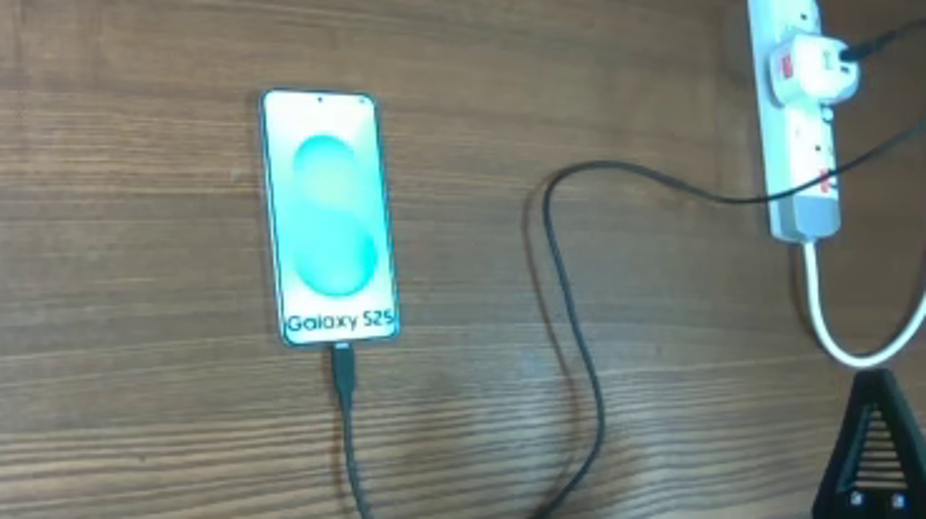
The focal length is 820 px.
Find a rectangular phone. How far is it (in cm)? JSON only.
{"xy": [319, 126], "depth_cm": 46.7}
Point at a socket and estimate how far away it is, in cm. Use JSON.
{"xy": [781, 11], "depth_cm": 63.6}
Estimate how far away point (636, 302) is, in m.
0.57
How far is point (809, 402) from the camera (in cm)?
64.7
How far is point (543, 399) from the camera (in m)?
0.53
